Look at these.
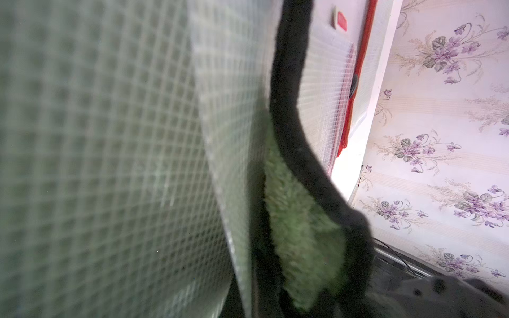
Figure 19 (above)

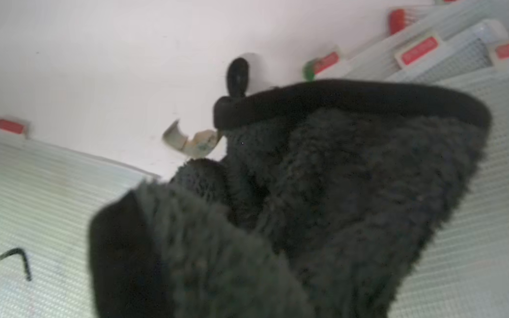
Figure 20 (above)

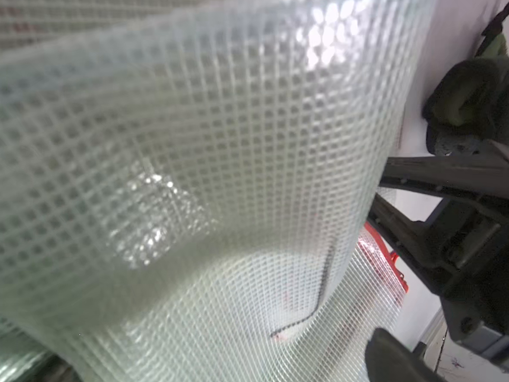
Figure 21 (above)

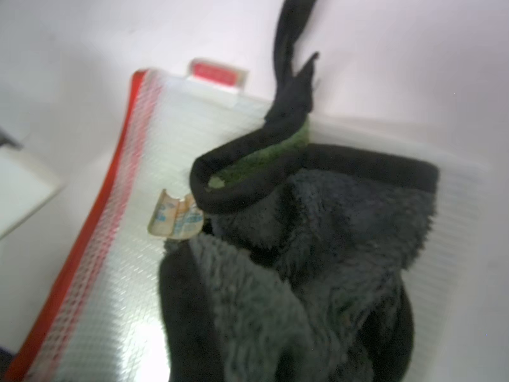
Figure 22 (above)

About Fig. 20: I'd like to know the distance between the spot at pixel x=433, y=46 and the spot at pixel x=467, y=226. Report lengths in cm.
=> They're about 10.6 cm apart.
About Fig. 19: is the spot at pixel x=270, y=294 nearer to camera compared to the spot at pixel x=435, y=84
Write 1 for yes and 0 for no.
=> 1
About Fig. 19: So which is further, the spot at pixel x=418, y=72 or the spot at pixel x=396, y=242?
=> The spot at pixel x=396, y=242 is deeper.
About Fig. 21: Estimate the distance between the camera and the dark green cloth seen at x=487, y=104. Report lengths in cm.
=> Close to 23.8 cm.
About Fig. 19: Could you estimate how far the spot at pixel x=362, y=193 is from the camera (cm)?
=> 67.7 cm.
